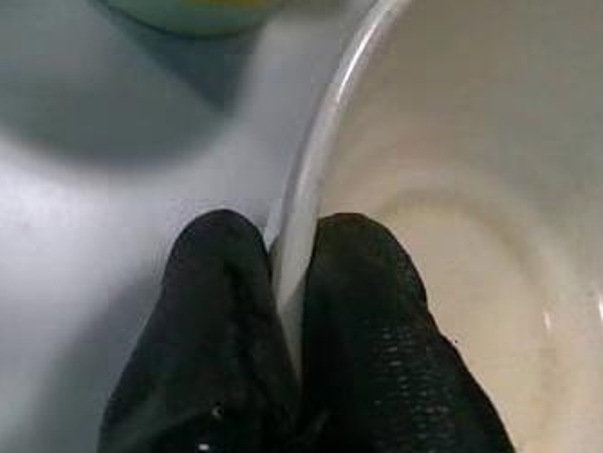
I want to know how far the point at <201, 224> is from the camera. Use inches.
3.1 inches
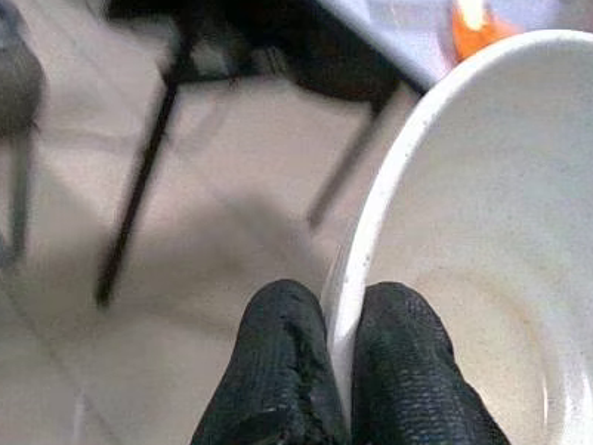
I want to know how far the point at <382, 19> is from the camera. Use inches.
22.2 inches
